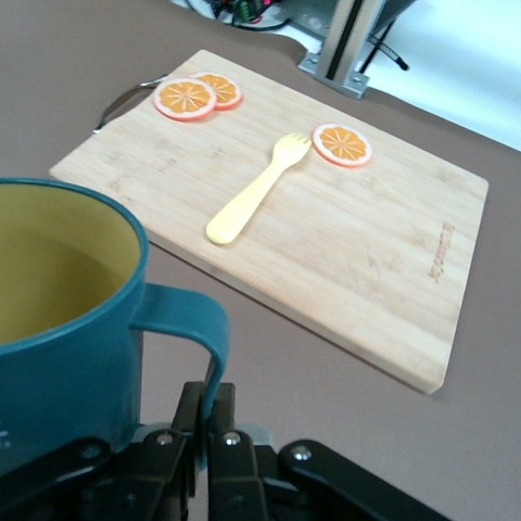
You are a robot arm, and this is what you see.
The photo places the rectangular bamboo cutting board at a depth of 33.3 cm.
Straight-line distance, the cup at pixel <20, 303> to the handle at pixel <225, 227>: 18.3 cm.
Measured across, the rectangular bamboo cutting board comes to 32.2 cm.
